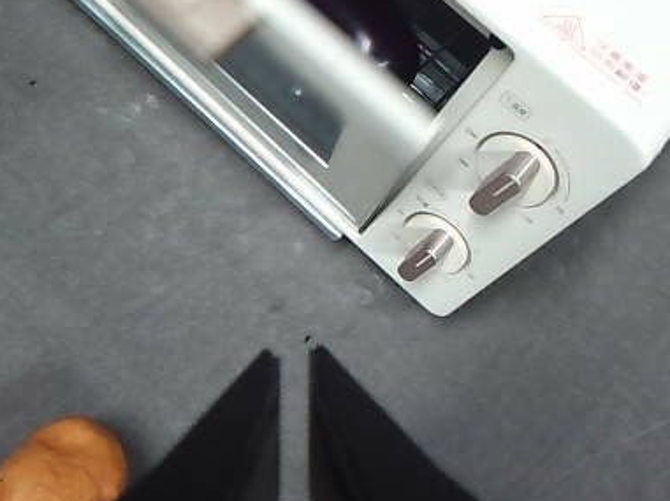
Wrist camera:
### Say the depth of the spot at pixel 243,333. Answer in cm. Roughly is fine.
Approx. 43 cm.

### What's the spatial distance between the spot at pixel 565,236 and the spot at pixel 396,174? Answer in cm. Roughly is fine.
Approx. 19 cm.

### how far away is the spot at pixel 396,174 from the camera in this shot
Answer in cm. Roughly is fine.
Approx. 39 cm.

